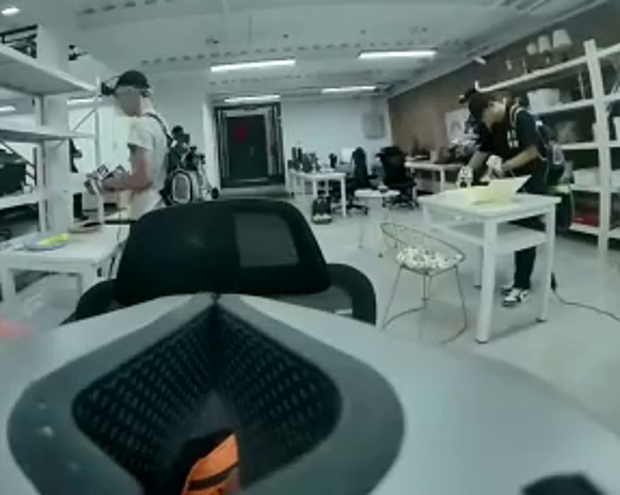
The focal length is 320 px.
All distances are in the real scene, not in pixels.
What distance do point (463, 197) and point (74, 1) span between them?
12.895ft

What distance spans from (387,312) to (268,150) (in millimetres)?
4084

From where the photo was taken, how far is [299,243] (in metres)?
0.556

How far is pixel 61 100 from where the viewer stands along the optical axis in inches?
87.28

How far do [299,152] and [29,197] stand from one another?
4611mm

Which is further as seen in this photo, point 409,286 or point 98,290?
point 409,286

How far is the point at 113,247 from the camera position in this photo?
147.5 centimetres

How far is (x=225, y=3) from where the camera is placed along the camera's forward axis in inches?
102.77

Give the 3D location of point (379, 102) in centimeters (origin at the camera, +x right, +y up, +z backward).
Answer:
(136.1, 252.2, -565.7)

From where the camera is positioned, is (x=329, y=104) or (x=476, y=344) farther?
(x=329, y=104)

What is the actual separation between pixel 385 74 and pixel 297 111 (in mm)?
1668

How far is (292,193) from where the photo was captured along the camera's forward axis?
20.102ft

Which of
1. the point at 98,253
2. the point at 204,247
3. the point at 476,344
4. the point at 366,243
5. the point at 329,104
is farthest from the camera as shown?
the point at 329,104

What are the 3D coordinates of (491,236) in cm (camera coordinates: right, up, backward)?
(102.6, 1.4, -188.2)

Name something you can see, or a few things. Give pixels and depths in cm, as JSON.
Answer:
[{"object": "backrest", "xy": [227, 245], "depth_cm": 56.8}]

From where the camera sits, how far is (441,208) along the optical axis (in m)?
2.224

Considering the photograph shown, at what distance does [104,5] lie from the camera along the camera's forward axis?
7.463 feet

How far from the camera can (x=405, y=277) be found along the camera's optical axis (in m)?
3.245
